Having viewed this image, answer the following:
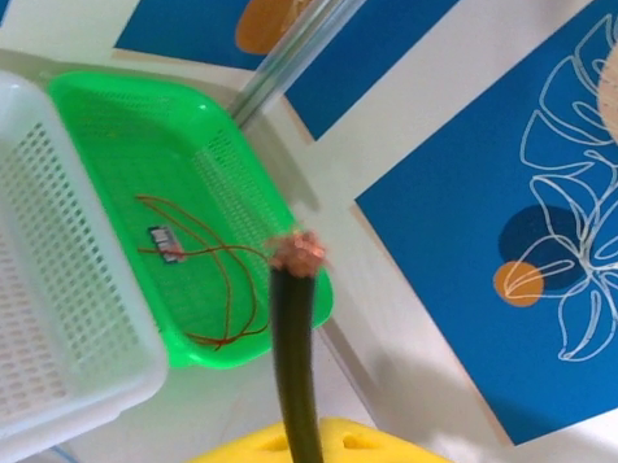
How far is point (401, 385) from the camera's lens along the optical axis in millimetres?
775

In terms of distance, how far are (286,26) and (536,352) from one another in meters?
0.568

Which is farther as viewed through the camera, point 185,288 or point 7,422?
point 185,288

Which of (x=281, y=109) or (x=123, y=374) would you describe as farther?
(x=281, y=109)

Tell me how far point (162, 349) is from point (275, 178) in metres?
0.468

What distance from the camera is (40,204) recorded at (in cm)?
50.2

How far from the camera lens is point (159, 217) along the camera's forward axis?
661 millimetres

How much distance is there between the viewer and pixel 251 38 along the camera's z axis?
722 mm

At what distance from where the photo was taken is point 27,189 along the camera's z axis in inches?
20.08

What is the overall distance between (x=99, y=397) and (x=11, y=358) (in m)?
0.113

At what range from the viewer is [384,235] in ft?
2.490

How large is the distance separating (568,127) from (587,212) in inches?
4.05

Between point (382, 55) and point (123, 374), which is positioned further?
point (382, 55)

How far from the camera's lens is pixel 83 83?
1.900 feet

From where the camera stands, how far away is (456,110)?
677 millimetres

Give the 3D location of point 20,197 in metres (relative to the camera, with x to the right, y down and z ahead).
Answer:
(-0.291, -0.034, 0.513)

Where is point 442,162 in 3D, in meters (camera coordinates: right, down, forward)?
(0.180, -0.093, 0.696)

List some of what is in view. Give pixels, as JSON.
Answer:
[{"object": "black cable", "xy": [297, 335]}]
